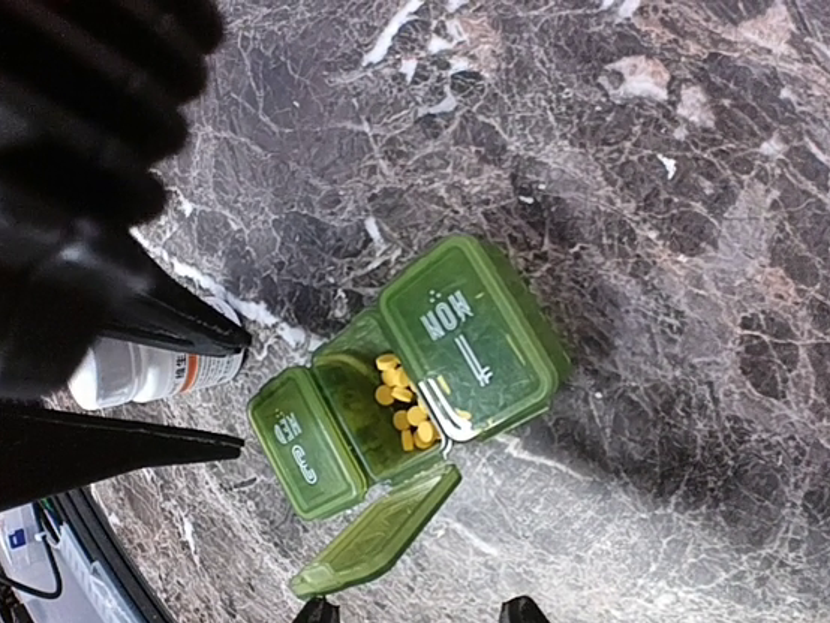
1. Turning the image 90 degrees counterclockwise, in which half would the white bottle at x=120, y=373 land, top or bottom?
bottom
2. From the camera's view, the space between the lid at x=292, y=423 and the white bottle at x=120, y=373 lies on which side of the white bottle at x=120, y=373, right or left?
right
